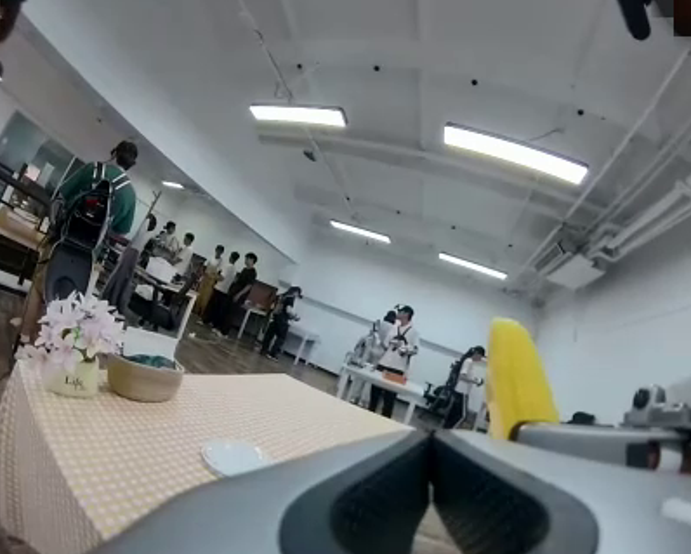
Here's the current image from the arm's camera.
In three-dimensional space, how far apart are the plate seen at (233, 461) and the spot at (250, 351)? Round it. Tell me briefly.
About 480cm, straight-line.
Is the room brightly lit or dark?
The room is brightly lit by long ceiling lights.
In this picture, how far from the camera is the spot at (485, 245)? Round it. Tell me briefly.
Estimated at 427cm.
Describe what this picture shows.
A gripper is in front of a table with a checkered cloth, holding flowers, a basket and a small plate, while several people stand around desks in a large white room.
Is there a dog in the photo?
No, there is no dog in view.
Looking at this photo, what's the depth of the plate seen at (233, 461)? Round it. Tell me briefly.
Depth: 48cm.
